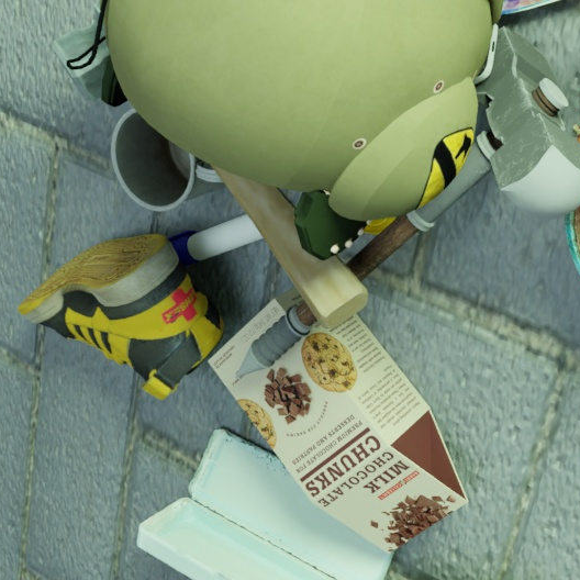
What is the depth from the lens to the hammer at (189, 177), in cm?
71.1
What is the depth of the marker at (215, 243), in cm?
83.6
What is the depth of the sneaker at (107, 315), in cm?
87.7
